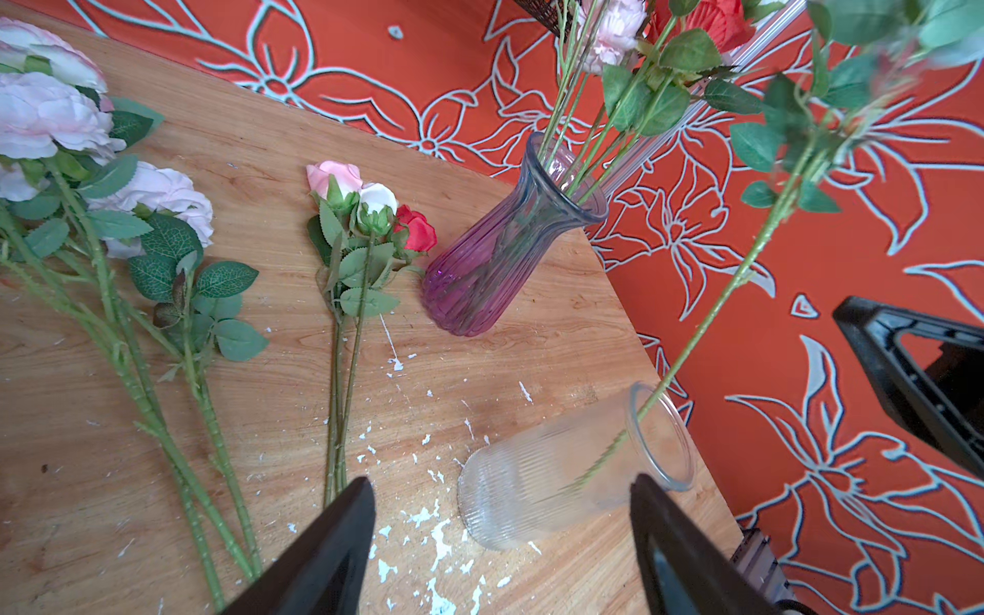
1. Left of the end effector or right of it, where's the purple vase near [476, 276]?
left
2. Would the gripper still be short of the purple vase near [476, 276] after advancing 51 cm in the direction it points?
No
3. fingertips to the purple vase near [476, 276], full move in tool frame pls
Left: 2.0 cm / down: 5.9 cm / forward: 27.5 cm
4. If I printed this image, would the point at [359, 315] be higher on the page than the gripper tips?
Yes
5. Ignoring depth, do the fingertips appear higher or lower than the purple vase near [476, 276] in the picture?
Lower
